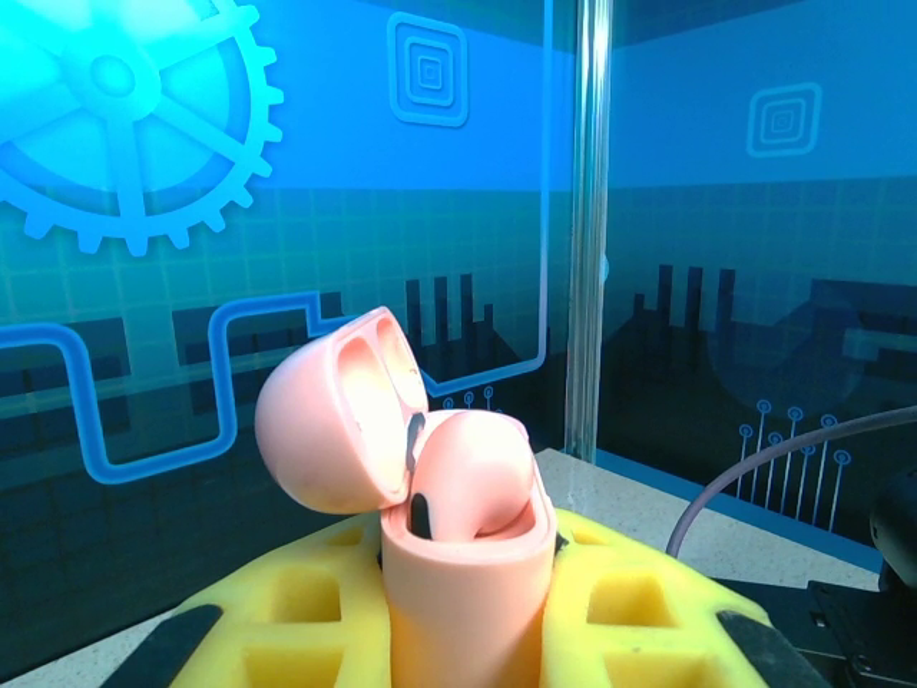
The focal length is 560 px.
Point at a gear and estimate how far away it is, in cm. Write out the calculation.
Position in the image: (122, 93)
Endpoints: (141, 46), (141, 255)
Span in the image = 255 - 46 = 209 px
Actual span ≈ 17.5 cm
Distance = focal length × actual span / span in the image = 560 × 17.5 / 209 = 46.9 cm
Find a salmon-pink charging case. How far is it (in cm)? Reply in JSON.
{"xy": [335, 409], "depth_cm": 5.7}
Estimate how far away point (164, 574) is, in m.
0.538
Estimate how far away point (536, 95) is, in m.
0.766
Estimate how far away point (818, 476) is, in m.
0.667
